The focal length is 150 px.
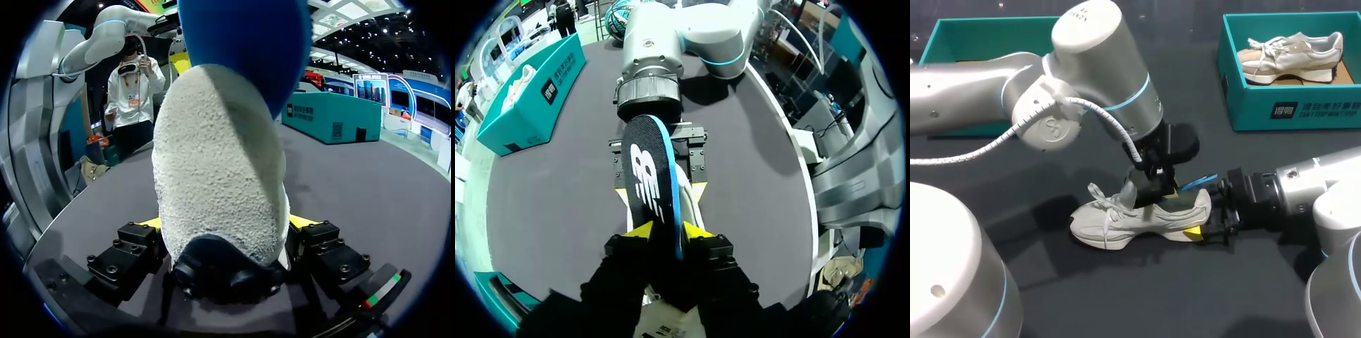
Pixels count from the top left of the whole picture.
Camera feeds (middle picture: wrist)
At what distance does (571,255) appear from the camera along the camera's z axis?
0.605 ft

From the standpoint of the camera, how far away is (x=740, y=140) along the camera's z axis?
0.950 ft

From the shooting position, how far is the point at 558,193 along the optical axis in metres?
0.22

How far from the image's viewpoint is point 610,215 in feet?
0.72

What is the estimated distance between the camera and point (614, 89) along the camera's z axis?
32.1 centimetres

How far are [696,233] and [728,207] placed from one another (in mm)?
163

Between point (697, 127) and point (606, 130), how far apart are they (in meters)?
0.19

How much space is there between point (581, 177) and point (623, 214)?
10.9 cm

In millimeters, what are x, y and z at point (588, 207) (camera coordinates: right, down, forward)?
(-150, 67, 220)

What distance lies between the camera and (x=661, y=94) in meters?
0.12

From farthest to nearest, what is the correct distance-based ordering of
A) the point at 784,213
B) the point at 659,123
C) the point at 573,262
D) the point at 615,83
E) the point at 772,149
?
1. the point at 615,83
2. the point at 772,149
3. the point at 784,213
4. the point at 573,262
5. the point at 659,123

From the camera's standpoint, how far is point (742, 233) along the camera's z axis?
22.2cm

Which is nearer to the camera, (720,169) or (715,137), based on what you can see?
(720,169)

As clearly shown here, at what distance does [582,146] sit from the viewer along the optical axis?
10.19 inches

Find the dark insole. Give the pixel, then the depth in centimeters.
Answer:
(649, 177), 10.9 centimeters

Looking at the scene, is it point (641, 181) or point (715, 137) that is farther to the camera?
point (715, 137)

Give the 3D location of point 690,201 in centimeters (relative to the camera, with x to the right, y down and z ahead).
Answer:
(1.4, 3.1, 13.9)

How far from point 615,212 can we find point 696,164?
151mm
